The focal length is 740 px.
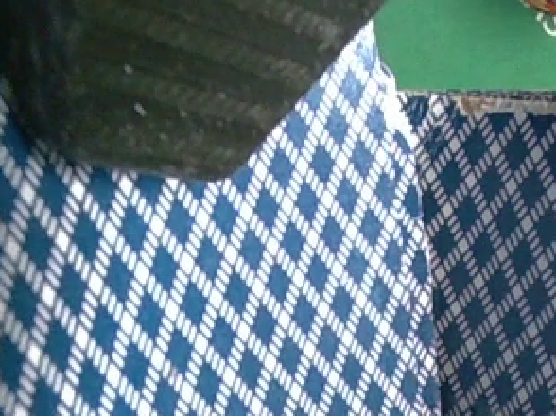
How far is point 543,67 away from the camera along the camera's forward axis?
10.80 inches

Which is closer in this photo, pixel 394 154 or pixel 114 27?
pixel 114 27

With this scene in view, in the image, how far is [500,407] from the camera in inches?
2.55

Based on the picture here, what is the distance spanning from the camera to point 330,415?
0.203 ft

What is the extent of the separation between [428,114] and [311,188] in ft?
0.049

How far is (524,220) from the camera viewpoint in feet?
0.207

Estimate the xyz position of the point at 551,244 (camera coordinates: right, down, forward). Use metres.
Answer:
(0.023, 0.003, 0.061)

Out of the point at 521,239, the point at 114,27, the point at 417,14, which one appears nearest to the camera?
the point at 114,27

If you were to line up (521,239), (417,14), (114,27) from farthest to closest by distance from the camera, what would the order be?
1. (417,14)
2. (521,239)
3. (114,27)

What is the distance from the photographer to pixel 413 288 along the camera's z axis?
0.068 m

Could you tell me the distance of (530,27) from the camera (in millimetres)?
276

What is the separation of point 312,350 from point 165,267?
0.051 ft

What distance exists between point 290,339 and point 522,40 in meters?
0.244

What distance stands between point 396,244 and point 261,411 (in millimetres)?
20

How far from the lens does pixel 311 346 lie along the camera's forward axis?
0.061 metres

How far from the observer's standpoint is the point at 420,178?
69 mm

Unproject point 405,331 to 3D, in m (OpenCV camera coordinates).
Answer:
(0.012, 0.011, 0.067)

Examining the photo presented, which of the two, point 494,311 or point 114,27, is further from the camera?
point 494,311

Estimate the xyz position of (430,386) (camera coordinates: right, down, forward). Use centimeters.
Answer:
(1.4, 1.7, 6.8)

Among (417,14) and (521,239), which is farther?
(417,14)

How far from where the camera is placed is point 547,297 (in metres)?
0.062
